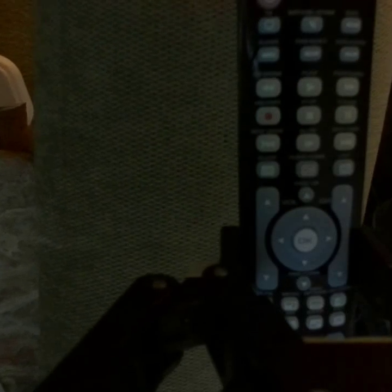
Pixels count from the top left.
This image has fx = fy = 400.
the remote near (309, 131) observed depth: 14 cm
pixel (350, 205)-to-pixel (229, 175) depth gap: 9 cm
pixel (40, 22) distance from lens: 25 cm
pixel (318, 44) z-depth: 13 cm
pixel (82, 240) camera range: 25 cm
